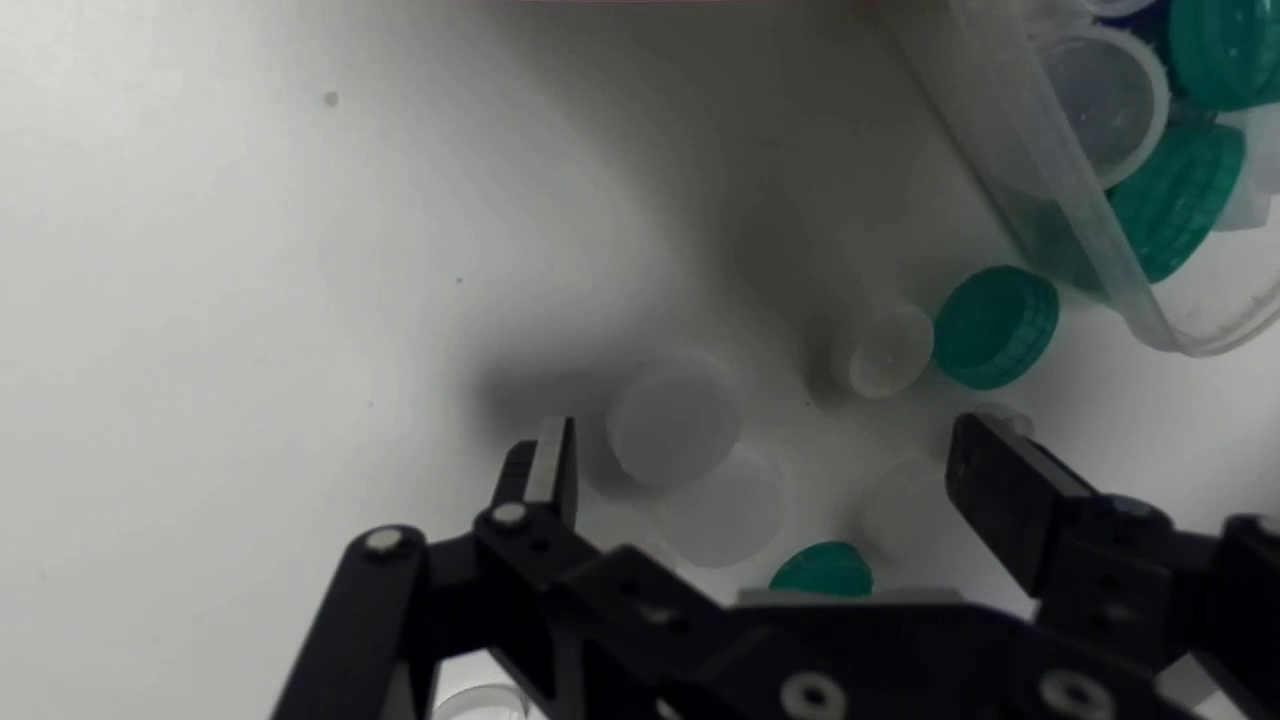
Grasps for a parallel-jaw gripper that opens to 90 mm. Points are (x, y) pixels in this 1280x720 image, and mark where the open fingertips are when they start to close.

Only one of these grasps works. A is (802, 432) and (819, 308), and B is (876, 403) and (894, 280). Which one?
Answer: B

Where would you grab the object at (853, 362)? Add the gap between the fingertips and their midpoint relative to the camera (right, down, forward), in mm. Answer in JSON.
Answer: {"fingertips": [[823, 414], [935, 274]], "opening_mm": 53, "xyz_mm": [76, -4, 209]}

